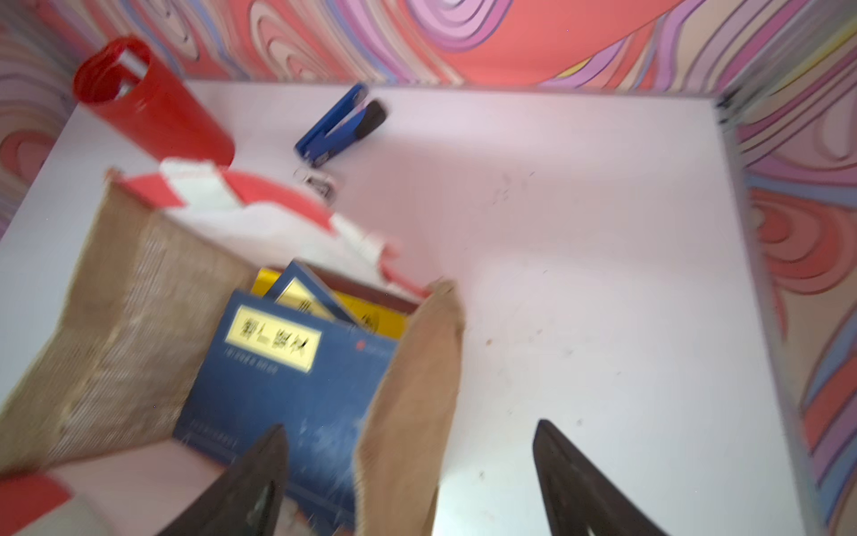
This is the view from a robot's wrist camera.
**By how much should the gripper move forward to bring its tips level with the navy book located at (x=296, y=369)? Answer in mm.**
approx. 139 mm

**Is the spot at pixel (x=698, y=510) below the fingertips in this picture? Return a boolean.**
true

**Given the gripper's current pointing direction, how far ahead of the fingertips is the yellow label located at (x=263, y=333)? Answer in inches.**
approx. 6.6 in

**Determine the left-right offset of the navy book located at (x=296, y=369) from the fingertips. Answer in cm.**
left by 10.7 cm

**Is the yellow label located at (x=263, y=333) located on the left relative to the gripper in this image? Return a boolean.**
true

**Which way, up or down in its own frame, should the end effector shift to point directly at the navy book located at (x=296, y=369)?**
down

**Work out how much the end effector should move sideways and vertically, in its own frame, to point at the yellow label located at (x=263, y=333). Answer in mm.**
left by 146 mm, down by 93 mm

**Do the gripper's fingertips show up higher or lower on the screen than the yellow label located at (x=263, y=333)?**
lower

